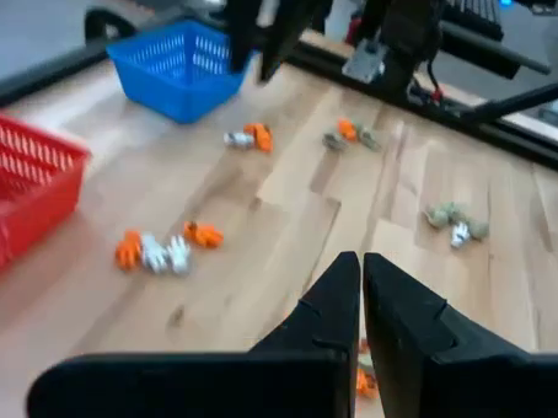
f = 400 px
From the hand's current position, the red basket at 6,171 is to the left.
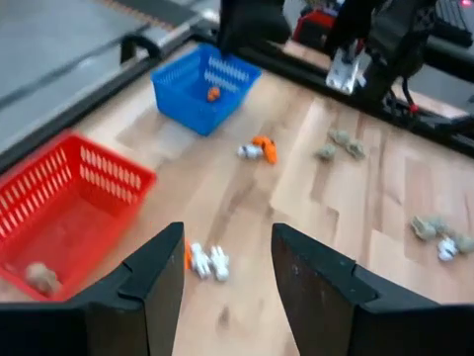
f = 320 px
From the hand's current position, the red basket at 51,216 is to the left.
